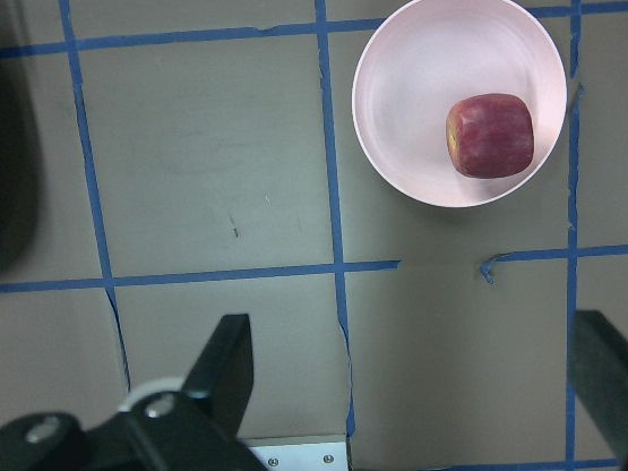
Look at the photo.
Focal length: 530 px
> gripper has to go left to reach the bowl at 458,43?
No.
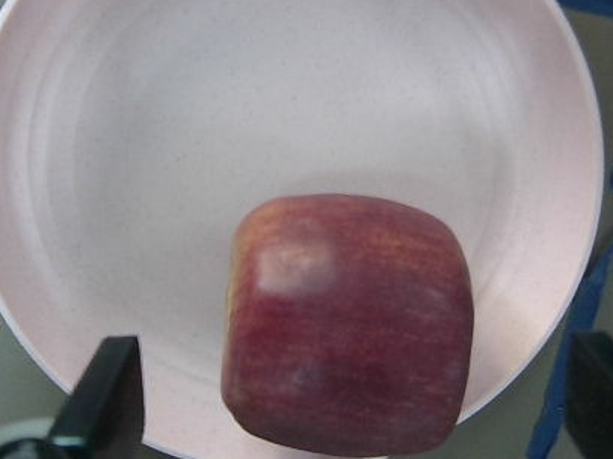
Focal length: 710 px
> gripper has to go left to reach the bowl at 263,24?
Yes.
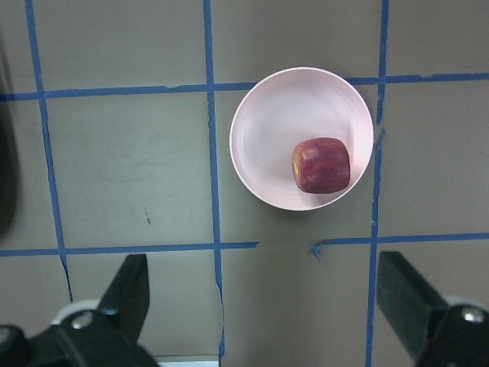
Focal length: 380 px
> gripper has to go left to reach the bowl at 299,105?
No.
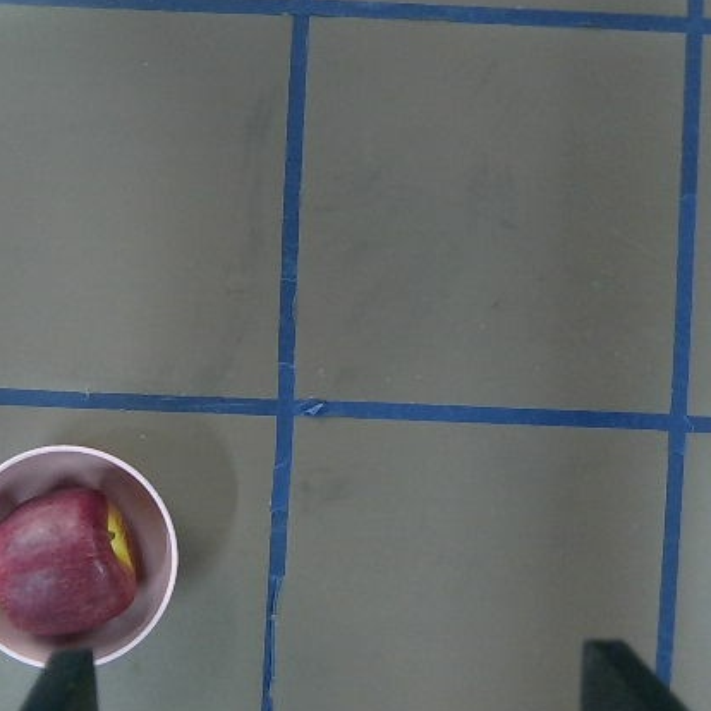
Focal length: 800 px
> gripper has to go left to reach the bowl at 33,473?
Yes.
